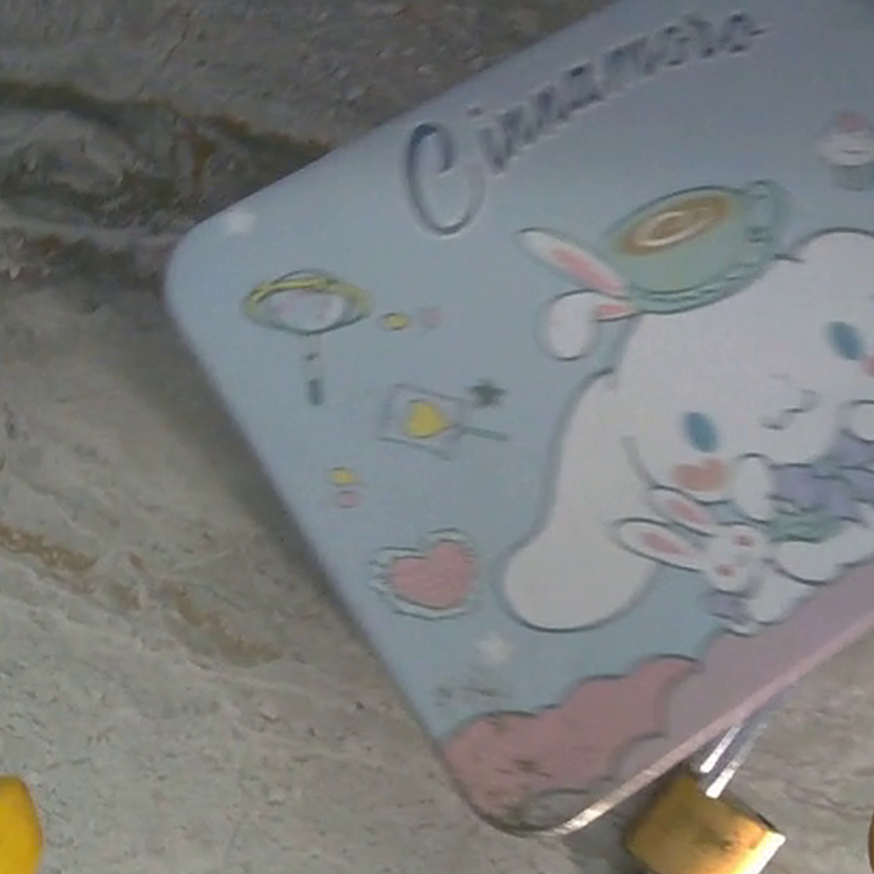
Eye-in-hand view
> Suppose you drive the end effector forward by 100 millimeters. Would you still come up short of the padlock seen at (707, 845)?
no
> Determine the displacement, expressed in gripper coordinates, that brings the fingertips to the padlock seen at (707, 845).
Move 2.5 inches to the right, 3.5 inches down and 3.1 inches forward.
